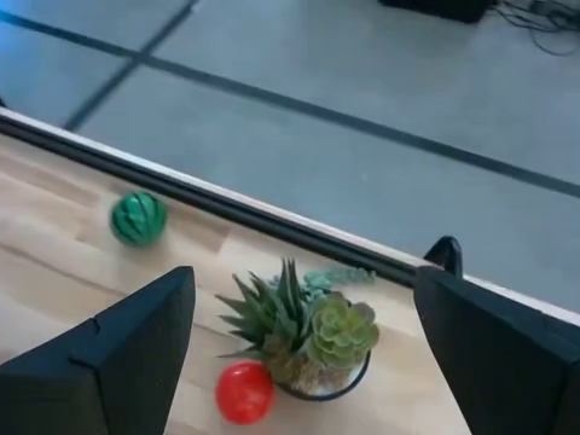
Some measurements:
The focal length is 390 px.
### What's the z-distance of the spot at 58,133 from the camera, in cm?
About 52.6 cm.

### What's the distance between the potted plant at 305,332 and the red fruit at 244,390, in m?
About 0.079 m.

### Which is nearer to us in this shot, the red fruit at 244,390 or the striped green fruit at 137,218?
The red fruit.

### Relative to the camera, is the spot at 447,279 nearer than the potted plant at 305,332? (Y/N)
Y.

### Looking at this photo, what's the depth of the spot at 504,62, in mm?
About 2142 mm.

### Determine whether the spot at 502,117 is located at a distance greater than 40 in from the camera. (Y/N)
Y.

